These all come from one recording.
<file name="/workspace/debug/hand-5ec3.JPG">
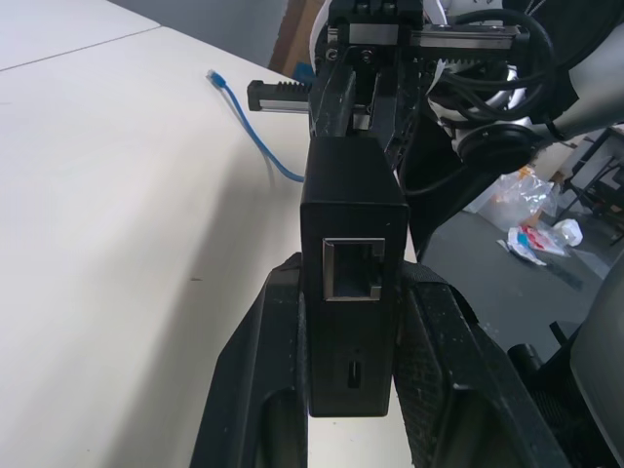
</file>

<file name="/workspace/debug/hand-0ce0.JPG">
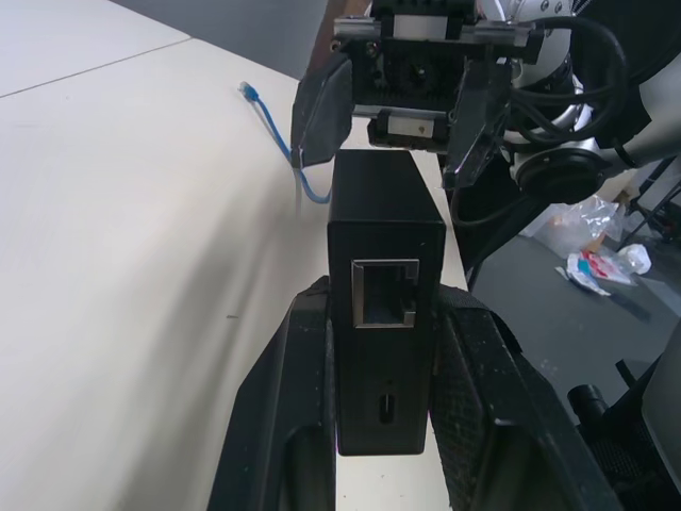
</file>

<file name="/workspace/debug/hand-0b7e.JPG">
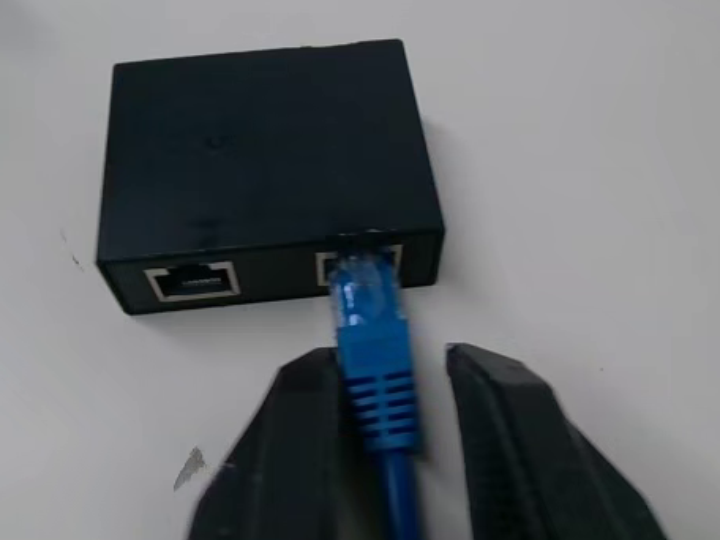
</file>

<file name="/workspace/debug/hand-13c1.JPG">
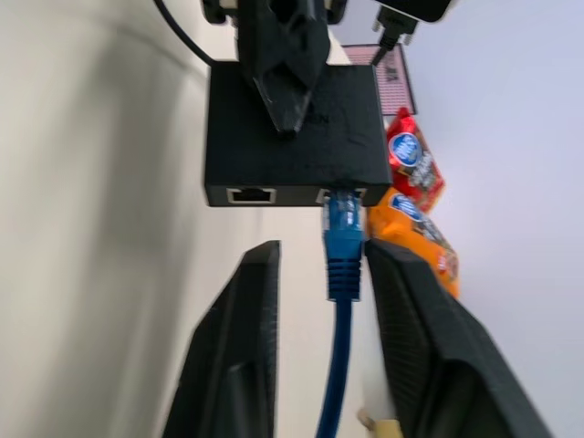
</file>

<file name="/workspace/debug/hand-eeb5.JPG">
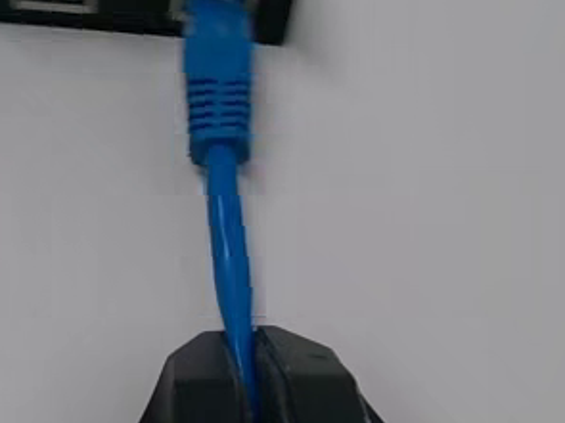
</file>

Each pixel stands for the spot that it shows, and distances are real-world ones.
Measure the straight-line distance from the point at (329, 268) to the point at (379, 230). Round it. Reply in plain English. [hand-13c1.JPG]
37 centimetres
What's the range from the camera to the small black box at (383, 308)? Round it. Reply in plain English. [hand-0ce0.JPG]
I'd estimate 8 centimetres.
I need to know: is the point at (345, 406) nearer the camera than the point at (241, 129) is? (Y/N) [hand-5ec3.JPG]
Y
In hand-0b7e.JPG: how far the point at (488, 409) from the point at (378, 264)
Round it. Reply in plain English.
Around 3 centimetres.
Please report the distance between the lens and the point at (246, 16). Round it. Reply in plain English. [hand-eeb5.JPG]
14 centimetres from the camera.
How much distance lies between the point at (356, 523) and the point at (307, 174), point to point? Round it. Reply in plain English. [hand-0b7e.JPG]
Around 6 centimetres.
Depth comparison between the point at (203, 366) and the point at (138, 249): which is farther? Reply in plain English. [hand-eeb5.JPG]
It's the point at (138, 249).
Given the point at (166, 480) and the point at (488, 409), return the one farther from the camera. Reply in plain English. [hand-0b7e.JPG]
The point at (166, 480) is the more distant one.
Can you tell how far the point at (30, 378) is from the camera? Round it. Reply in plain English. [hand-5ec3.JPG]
About 15 centimetres from the camera.
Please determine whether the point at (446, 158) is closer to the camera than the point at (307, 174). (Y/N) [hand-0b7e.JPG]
N
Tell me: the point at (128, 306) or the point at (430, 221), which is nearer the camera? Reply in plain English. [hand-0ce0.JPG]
The point at (430, 221), I think.
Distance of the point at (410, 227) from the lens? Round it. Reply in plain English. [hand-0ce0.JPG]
Estimated at 7 centimetres.
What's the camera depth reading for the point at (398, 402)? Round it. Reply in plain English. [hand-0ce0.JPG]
Its depth is about 9 centimetres.
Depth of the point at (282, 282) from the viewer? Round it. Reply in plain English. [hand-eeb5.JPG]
12 centimetres or so.
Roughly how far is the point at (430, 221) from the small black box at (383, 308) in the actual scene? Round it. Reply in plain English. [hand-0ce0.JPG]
It comes to 2 centimetres.
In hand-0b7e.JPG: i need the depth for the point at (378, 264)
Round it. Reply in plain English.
10 centimetres, roughly.
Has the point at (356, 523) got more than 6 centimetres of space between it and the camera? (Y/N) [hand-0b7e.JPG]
Y
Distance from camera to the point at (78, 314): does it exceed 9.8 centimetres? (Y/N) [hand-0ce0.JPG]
Y
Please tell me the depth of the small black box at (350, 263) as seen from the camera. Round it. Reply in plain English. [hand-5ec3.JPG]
It's 8 centimetres away.
